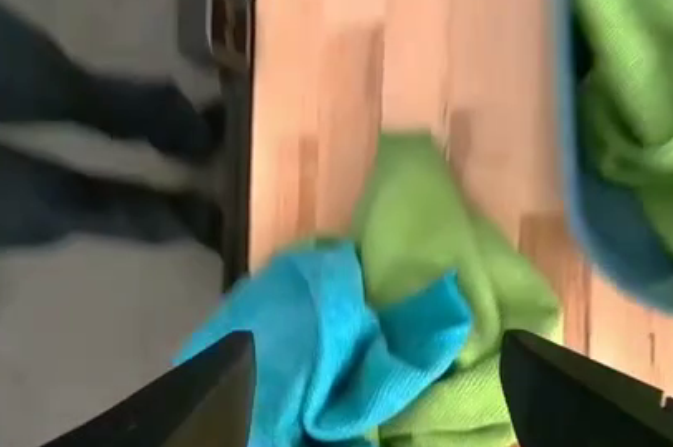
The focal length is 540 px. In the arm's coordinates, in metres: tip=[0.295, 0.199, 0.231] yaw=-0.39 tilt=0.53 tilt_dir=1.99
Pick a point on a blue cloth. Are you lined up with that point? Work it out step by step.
Blue cloth: at (348, 361)
Where the gripper would land: (495, 293)
Error right in the image ~ -0.064 m
Error up in the image ~ -0.032 m
Image right, in the arm's axes = (cos(yaw), sin(yaw)) = (cos(-0.39), sin(-0.39)) = (0.925, -0.380)
Image up, in the arm's axes = (-sin(yaw), cos(yaw)) = (0.380, 0.925)
Move = error right * image right + error up * image up = -0.064 * (0.925, -0.380) + (-0.032) * (0.380, 0.925) = (-0.071, -0.005) m
Goal = tip + move = (0.295, 0.199) + (-0.071, -0.005) = (0.224, 0.194) m
Distance to move = sqrt((-0.071)**2 + (-0.005)**2) = 0.071 m
Lined up (within 0.02 m)? 0.071 >= 0.02, so no
